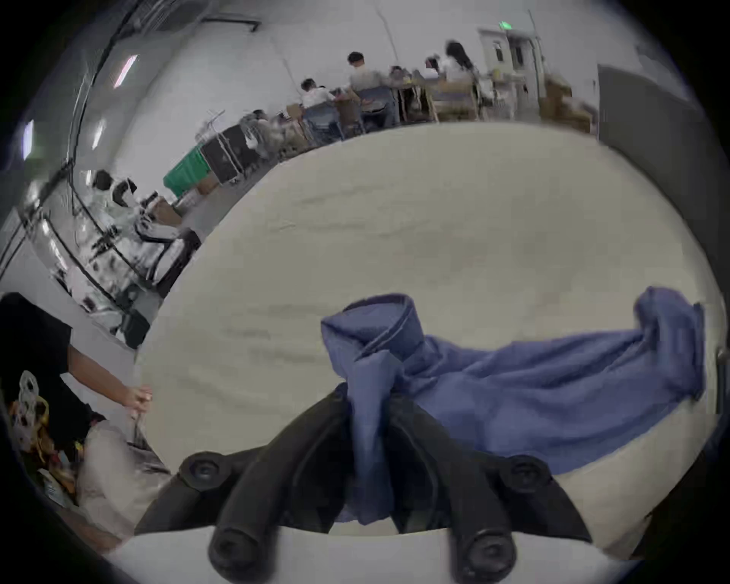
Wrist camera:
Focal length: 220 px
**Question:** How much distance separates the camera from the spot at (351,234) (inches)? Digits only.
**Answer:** 16.6

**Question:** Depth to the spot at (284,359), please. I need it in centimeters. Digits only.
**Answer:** 28.3

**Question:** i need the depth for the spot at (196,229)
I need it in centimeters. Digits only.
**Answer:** 261.9

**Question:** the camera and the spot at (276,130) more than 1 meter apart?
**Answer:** Yes

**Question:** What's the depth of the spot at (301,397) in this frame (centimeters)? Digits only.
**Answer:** 24.4

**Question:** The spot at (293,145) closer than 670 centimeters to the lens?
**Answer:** Yes

